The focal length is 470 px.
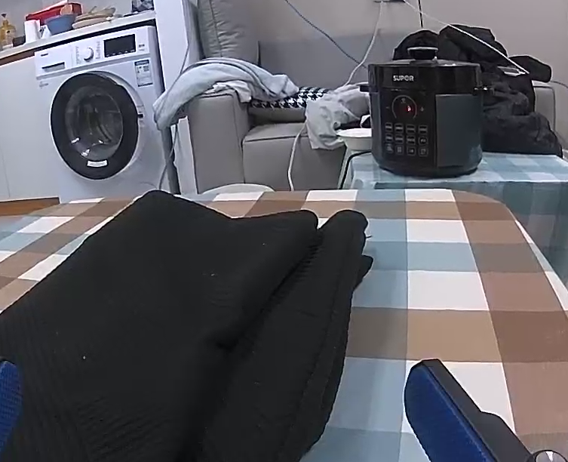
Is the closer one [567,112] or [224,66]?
[224,66]

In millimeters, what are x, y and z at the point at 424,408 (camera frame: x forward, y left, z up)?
(103, -35, -42)

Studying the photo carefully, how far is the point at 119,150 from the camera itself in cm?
200.9

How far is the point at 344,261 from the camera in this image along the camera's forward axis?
36.0 cm

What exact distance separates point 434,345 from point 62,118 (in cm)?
218.2

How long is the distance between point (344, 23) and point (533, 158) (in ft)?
4.97

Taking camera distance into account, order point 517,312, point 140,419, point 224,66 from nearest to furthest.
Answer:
1. point 140,419
2. point 517,312
3. point 224,66

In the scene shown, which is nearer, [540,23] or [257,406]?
[257,406]

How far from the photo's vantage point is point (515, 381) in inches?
9.95

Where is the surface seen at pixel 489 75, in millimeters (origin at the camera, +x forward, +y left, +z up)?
(1506, -765, 553)

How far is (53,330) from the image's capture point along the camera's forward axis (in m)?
0.27

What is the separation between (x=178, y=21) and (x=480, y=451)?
6.966ft

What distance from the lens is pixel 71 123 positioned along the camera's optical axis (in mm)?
2065

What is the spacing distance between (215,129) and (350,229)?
146.9 cm

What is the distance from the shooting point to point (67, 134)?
205.1cm

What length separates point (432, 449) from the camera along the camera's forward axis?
9.5cm

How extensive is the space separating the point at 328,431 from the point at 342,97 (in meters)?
1.65

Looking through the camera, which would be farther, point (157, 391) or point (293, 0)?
point (293, 0)

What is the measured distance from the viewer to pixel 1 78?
7.059ft

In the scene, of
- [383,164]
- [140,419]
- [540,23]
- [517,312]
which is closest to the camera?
[140,419]

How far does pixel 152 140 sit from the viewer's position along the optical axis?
6.850 ft

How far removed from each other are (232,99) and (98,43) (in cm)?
76.2

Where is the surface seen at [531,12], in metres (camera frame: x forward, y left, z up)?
(2.248, -1.513, 1.264)
